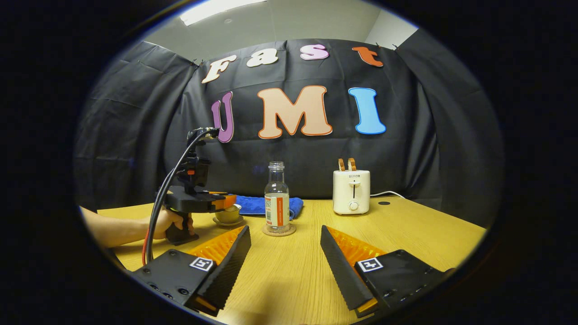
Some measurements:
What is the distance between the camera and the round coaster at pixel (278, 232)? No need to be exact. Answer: 367 mm
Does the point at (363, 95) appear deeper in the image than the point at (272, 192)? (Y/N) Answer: Y
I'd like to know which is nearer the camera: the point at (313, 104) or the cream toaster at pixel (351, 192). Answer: the cream toaster at pixel (351, 192)
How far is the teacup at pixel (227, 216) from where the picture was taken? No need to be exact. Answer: 374 mm
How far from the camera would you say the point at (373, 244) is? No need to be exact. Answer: 258 mm
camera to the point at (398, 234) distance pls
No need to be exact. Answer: 269 mm
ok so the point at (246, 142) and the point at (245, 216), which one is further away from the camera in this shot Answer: the point at (246, 142)
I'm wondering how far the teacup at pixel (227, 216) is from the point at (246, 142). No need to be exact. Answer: 528 mm
